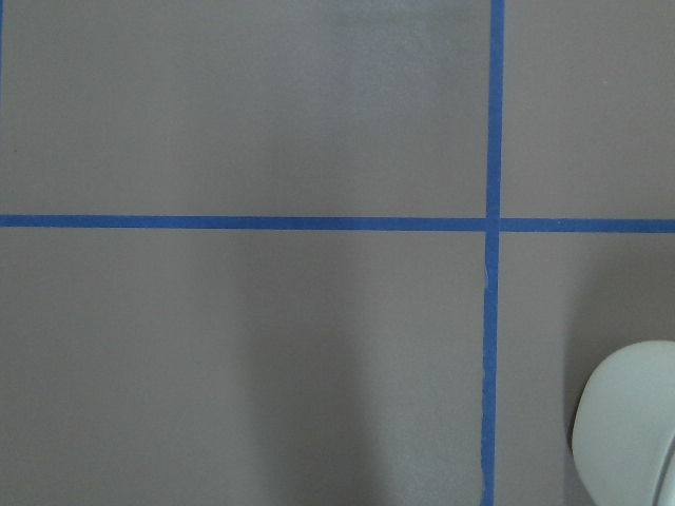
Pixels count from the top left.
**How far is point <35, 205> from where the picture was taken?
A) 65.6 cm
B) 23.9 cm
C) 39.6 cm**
C)

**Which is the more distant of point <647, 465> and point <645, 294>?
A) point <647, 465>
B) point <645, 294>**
B)

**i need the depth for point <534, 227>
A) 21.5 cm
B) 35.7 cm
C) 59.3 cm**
B)

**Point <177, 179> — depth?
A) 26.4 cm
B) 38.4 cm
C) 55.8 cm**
B)

